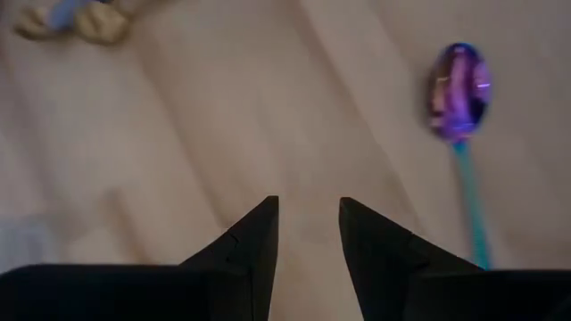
where's the pale blue handle at pixel (480, 254) from the tool tip, lateral vertical and depth
In millimeters, please.
right 127 millimeters, down 76 millimeters and forward 74 millimeters

